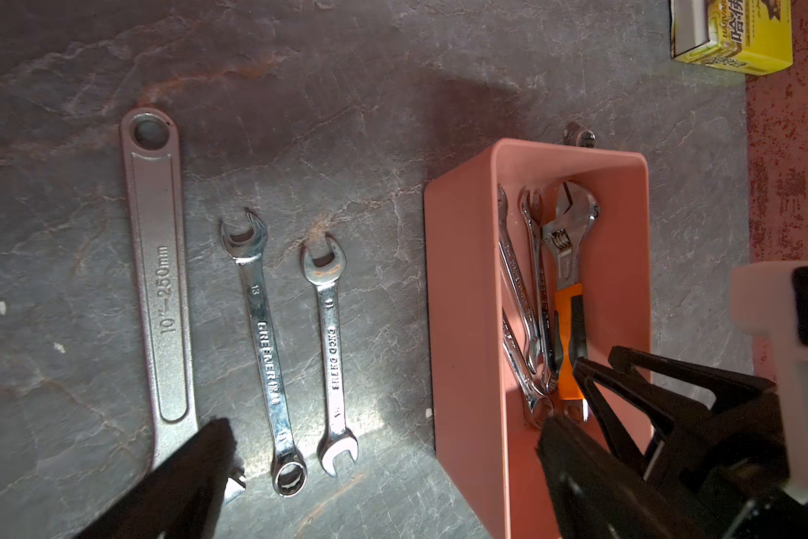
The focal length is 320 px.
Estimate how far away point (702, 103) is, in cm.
45.7
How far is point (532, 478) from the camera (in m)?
0.255
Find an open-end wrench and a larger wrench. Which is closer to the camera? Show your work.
Open-end wrench: at (290, 470), depth ≈ 20.8 cm
Larger wrench: at (150, 143), depth ≈ 17.6 cm
Compare the depths: 17.6 < 20.8
Closer to the camera: larger wrench
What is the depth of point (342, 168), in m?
0.225
